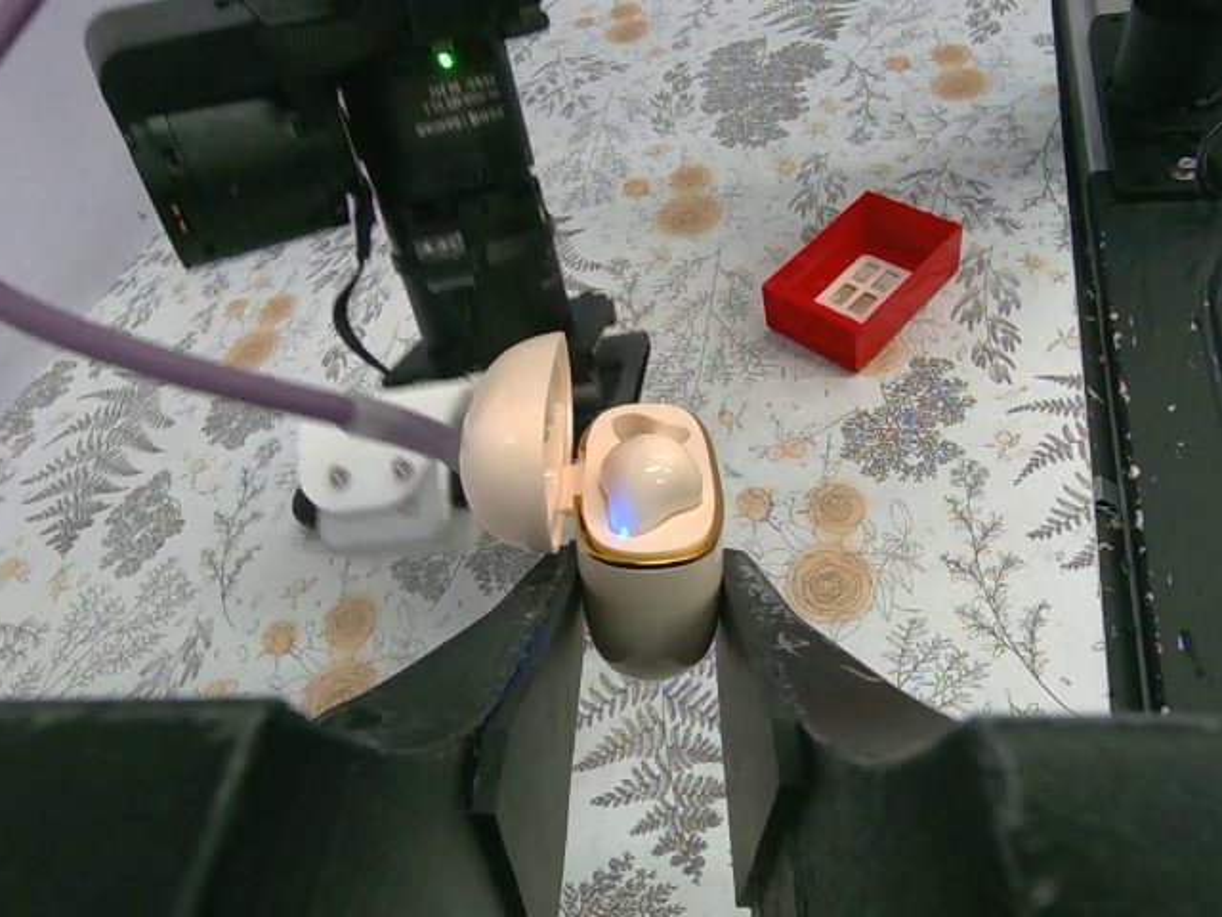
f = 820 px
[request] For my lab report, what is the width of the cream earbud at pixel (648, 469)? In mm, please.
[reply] 14 millimetres
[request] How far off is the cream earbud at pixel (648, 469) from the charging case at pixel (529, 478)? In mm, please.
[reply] 18 millimetres
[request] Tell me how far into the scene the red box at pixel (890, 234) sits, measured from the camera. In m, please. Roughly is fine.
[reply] 0.48 metres
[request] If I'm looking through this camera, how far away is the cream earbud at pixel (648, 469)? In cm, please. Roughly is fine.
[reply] 12 centimetres
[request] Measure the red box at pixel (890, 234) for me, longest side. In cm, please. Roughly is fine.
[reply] 11 centimetres
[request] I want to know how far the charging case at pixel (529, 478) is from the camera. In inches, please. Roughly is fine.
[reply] 4 inches
